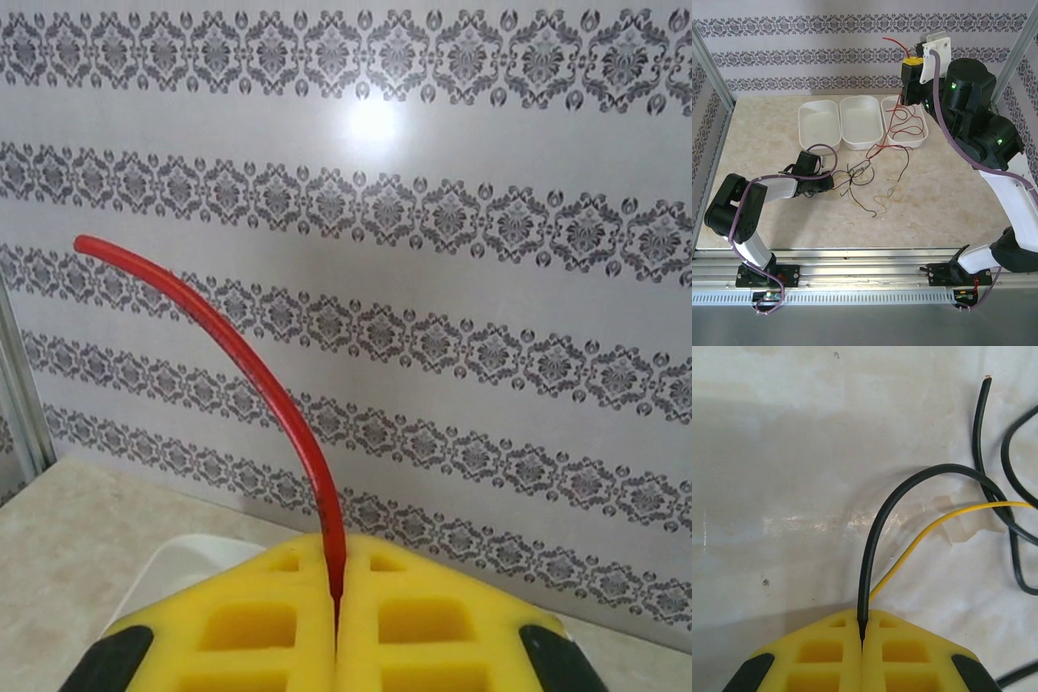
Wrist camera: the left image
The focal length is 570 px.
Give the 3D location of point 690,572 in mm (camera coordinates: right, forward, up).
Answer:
(371, 617, -246)

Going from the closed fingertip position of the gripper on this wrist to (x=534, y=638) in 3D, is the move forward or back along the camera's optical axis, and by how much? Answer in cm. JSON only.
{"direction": "back", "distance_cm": 3.1}

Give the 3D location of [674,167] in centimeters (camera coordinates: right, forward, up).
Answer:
(26.1, 45.8, 14.2)

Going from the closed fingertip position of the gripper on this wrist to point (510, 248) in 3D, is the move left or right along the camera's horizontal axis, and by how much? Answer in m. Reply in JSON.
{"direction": "right", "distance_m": 0.155}

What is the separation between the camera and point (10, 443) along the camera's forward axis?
2.921ft

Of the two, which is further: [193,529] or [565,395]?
[193,529]

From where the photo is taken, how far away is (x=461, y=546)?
0.71 meters

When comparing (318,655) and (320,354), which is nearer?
(318,655)

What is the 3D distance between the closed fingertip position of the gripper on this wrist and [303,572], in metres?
0.02

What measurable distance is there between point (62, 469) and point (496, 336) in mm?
729

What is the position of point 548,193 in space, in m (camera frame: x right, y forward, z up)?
(0.176, 0.500, 0.132)

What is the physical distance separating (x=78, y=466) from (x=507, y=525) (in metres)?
0.68

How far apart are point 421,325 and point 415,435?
0.14 m

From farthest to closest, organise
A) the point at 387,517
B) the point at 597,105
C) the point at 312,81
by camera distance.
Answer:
the point at 387,517
the point at 312,81
the point at 597,105

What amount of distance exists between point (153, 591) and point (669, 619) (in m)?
0.60

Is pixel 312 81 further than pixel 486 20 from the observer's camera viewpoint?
Yes

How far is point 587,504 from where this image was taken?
24.59 inches

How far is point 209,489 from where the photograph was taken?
83.8cm

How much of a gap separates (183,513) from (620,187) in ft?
2.29

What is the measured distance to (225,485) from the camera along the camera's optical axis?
0.82 metres

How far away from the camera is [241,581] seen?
2.89 inches

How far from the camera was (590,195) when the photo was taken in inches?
19.24

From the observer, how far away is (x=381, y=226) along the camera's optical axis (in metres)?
0.57

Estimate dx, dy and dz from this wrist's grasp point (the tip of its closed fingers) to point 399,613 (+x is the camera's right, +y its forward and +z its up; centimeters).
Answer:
(0.9, -2.2, 0.3)

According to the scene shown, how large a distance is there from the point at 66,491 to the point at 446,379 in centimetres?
62.8

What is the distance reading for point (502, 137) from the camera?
0.49 metres

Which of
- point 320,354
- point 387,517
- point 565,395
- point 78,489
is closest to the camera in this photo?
point 565,395
